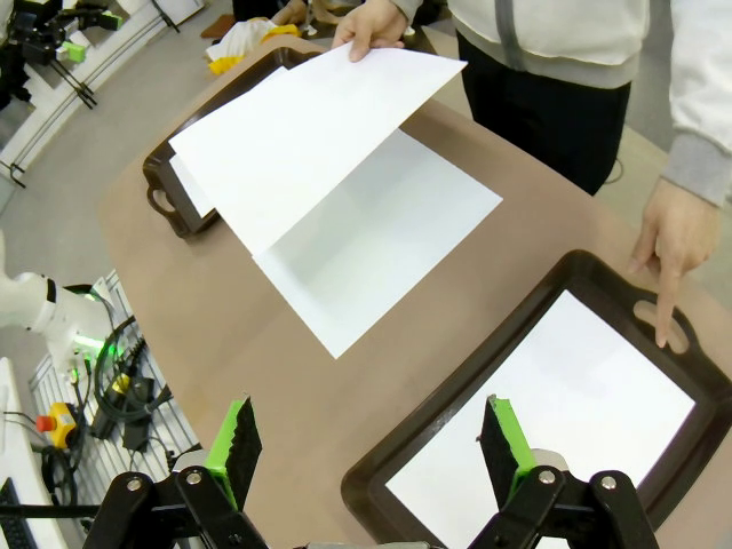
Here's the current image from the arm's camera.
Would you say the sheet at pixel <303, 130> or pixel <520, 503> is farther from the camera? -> The sheet at pixel <303, 130>
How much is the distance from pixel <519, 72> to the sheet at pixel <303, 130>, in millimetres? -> About 397 mm
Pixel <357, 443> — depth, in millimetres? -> About 446 mm
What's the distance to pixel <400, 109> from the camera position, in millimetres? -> About 380 mm
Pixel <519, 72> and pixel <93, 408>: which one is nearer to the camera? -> Pixel <519, 72>
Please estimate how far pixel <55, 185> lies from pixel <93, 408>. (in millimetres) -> About 2766 mm
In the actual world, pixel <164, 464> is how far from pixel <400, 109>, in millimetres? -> About 705 mm
